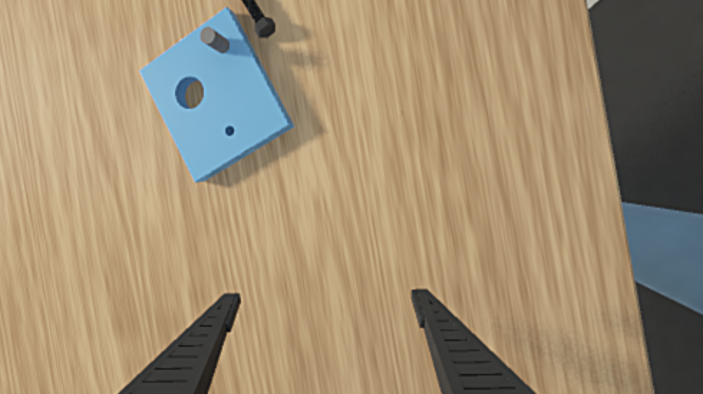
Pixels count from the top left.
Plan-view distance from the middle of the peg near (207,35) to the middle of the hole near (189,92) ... 3 cm
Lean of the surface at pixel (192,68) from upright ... 90°
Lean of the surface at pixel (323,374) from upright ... 90°
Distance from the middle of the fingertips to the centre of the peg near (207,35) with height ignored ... 13 cm
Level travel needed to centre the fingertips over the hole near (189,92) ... 12 cm
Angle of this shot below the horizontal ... 79°
